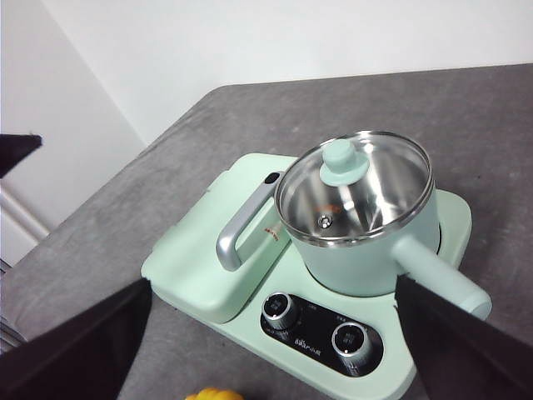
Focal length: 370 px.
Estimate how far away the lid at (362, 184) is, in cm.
36.1
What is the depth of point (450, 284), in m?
0.284
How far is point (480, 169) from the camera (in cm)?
51.1
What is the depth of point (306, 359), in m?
0.356
